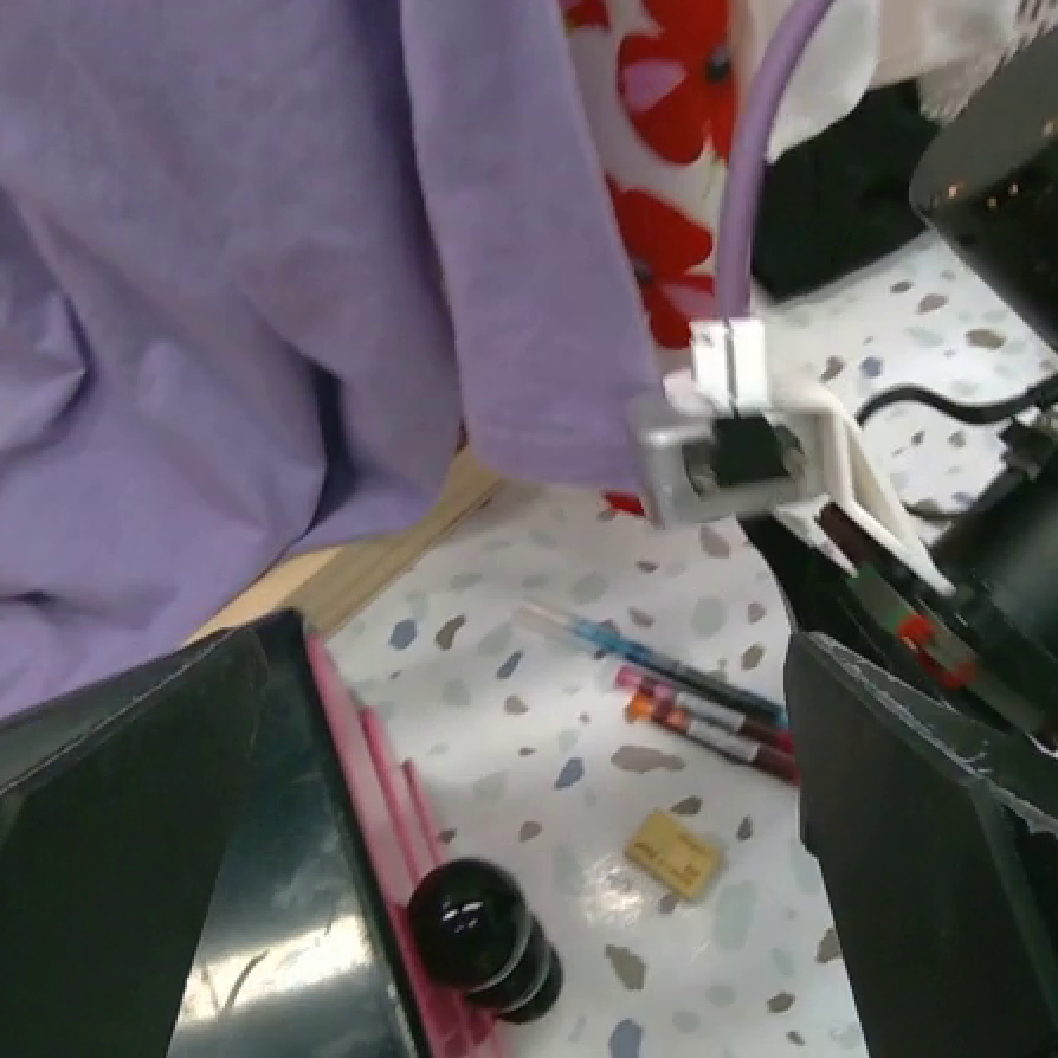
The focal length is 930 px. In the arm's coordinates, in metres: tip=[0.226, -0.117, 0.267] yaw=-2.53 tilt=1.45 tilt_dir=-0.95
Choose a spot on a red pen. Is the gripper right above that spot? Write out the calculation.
Red pen: at (666, 715)
Where the gripper would land: (593, 939)
Offset right in the image ~ 0.033 m
Offset up in the image ~ 0.089 m
Image right, in the arm's axes = (cos(yaw), sin(yaw)) = (cos(-2.53), sin(-2.53)) = (-0.819, -0.574)
Image up, in the arm's axes = (-sin(yaw), cos(yaw)) = (0.574, -0.819)
Move = offset right * image right + offset up * image up = 0.033 * (-0.819, -0.574) + 0.089 * (0.574, -0.819) = (0.024, -0.092) m
Goal = tip + move = (0.226, -0.117) + (0.024, -0.092) = (0.250, -0.209) m
Distance to move = sqrt(0.024**2 + (-0.092)**2) = 0.095 m
Lined up (within 0.02 m)? 0.095 >= 0.02, so no
